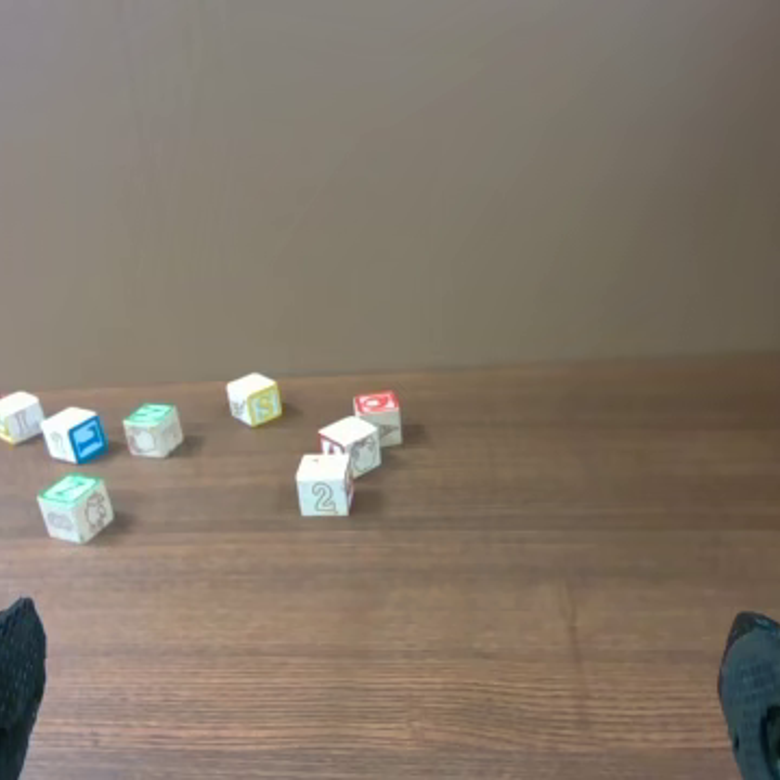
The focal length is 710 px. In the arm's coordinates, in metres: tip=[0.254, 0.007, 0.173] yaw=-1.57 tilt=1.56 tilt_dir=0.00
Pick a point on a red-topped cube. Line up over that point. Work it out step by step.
Red-topped cube: at (378, 412)
Going straight down, the gripper lands: below the picture
Error right in the picture ≈ -0.019 m
Error up in the picture ≈ 0.372 m
Picture right, in the arm's axes = (cos(yaw), sin(yaw)) = (cos(-1.57), sin(-1.57)) = (0.001, -1.000)
Picture up, in the arm's axes = (-sin(yaw), cos(yaw)) = (1.000, 0.001)
Move = error right × picture right + error up × picture up = -0.019 × (0.001, -1.000) + 0.372 × (1.000, 0.001) = (0.372, 0.019) m
Target = tip + move = (0.254, 0.007) + (0.372, 0.019) = (0.626, 0.026) m
Length of the move = √(0.372² + 0.019²) = 0.372 m
Lined up before moving (within 0.02 m)? 0.372 ≥ 0.02, so no
